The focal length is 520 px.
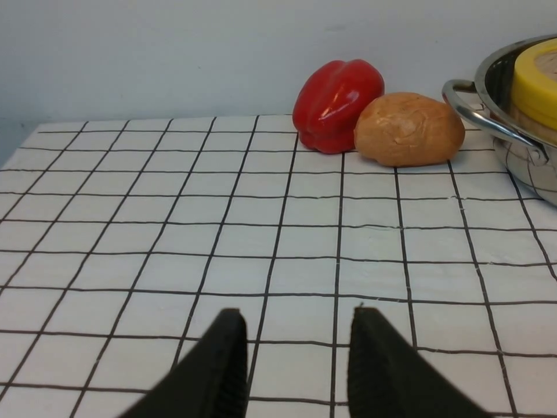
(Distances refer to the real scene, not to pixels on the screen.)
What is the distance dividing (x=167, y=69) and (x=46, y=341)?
0.989ft

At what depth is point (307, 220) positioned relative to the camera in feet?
1.275

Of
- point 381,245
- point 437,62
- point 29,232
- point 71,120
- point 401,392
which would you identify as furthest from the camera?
point 71,120

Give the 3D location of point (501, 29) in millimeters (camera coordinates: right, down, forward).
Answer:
(205, -165, 483)

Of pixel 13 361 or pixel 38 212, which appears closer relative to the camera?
pixel 13 361

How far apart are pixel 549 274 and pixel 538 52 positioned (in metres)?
0.193

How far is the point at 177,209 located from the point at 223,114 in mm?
168

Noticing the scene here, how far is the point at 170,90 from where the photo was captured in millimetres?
534

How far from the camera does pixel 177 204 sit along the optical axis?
0.419 meters

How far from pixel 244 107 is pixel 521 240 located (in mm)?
301

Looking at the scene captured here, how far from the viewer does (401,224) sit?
0.377 metres

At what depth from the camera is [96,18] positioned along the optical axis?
0.497 metres

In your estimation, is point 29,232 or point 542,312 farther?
point 29,232

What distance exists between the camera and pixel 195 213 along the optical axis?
0.407 metres

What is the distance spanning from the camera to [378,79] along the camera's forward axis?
457 millimetres

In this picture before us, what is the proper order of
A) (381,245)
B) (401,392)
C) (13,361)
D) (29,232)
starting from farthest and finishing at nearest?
1. (29,232)
2. (381,245)
3. (13,361)
4. (401,392)

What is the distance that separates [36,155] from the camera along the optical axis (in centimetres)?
50.0

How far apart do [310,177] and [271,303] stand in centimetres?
14.4

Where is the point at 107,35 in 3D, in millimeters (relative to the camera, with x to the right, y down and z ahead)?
(-162, -165, 505)

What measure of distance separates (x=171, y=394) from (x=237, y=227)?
310mm

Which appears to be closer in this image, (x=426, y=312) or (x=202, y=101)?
(x=426, y=312)

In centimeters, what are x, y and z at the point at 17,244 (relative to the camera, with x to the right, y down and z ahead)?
(-19.2, 2.6, 39.1)

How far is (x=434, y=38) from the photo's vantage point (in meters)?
0.492
